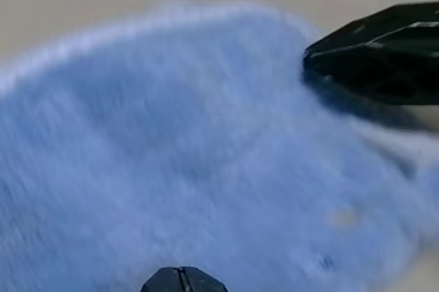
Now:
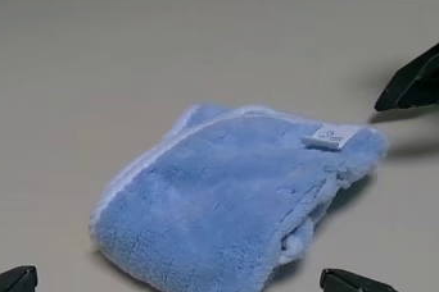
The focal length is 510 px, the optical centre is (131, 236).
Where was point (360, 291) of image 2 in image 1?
on the gripper
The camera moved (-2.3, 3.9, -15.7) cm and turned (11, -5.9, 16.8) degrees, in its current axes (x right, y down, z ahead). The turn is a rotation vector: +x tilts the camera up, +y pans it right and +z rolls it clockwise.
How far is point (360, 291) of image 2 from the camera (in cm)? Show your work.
In image 1: it moves with the camera, so can't triangulate
Estimated depth ≈ 10.4 cm
